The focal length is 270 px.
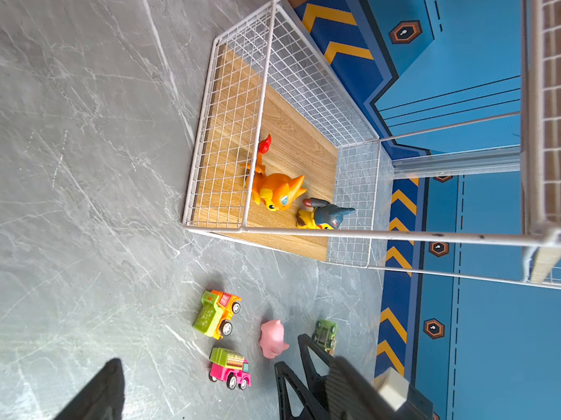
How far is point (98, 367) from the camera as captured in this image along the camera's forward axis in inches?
7.61

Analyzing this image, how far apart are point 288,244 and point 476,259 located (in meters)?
0.608

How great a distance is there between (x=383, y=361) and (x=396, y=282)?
0.679ft

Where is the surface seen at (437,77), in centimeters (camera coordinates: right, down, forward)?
(28.6, -23.4, 59.1)

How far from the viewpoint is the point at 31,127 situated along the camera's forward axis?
0.159 m

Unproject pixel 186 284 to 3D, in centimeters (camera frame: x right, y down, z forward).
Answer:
(-9.7, 7.1, 26.4)

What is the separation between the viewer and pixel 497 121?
698 millimetres

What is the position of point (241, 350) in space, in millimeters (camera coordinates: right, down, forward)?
(-51, 165, 334)

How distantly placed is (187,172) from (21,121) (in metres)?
0.137

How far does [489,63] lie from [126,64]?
598mm

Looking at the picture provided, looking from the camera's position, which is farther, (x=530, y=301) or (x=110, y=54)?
(x=530, y=301)

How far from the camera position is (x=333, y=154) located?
20.05 inches

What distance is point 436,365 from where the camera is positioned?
2.471ft

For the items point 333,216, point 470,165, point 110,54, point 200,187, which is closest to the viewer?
point 110,54

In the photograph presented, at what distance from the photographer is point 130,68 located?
0.217 metres

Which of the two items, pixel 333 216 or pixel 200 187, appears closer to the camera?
pixel 200 187

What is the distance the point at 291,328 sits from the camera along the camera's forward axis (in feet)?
1.400

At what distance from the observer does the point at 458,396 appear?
0.718m

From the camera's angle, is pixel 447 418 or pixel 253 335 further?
pixel 447 418

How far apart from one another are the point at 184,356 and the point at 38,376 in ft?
0.419

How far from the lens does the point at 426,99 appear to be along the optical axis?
0.653m

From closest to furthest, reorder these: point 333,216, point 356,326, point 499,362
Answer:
point 333,216 < point 356,326 < point 499,362

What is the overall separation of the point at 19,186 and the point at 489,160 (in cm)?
95.2
